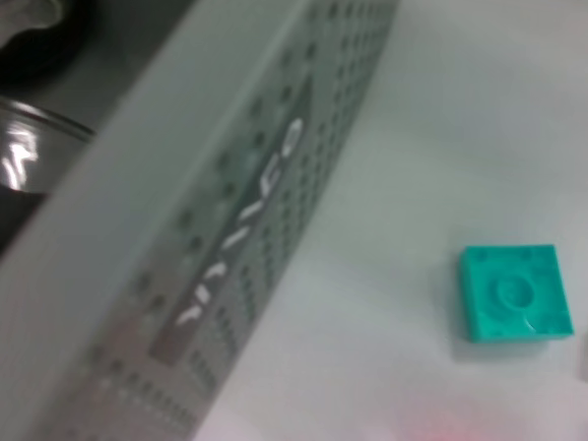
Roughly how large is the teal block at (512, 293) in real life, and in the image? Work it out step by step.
Physical span ≈ 3.3 cm
Edges: (463, 295), (564, 292)
Span in the image = √((564 − 463)² + (295 − 292)²) = 101 px
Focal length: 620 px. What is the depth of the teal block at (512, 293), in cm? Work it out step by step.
Distance from the camera = focal length × physical span ÷ span in the image = 620 × 3.3 ÷ 101 = 20.3 cm
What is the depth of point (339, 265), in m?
0.219
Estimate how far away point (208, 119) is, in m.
0.060
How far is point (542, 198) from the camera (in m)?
0.235
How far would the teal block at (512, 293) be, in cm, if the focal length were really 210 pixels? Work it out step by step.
Distance from the camera = focal length × physical span ÷ span in the image = 210 × 3.3 ÷ 101 = 6.9 cm
